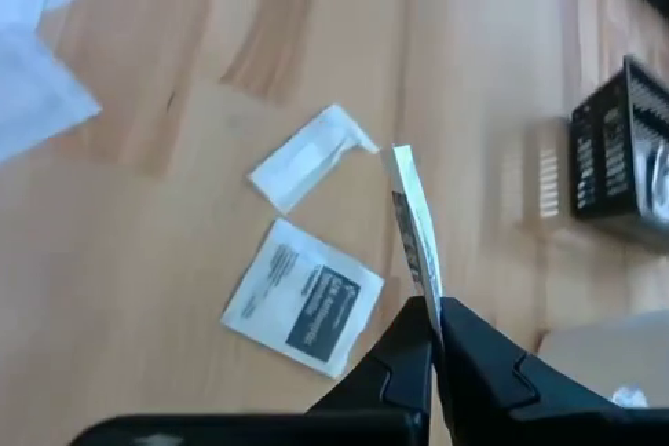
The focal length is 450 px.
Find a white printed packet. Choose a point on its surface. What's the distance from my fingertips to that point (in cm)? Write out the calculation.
Where the fingertips would meet: at (443, 321), depth ≈ 10.9 cm
White printed packet: at (309, 291), depth ≈ 19.0 cm
Forward = object depth - fingertip depth = 19.0 - 10.9 = 8.1 cm
Right of the fingertips ≈ -4.9 cm
Down from the fingertips ≈ 0.1 cm
Distance = √(forward² + right² + down²) = √(8.1² + (-4.9)² + 0.1²) = 9.5 cm
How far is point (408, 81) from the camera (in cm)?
24.7
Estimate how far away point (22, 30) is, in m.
0.151
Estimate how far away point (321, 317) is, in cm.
19.0
